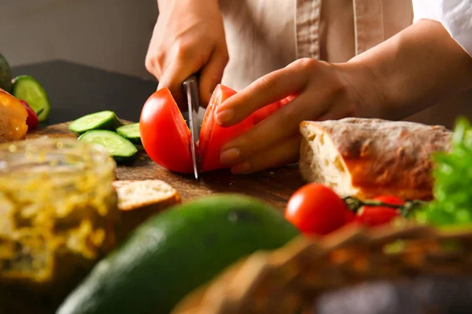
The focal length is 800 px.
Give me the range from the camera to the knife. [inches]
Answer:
29.9 inches
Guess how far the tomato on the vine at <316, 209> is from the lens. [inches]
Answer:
20.9 inches
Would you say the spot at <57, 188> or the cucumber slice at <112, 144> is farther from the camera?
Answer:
the cucumber slice at <112, 144>
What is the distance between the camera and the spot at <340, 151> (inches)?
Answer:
24.9 inches
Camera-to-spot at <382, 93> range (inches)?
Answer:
29.6 inches
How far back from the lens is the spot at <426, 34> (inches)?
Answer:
29.8 inches
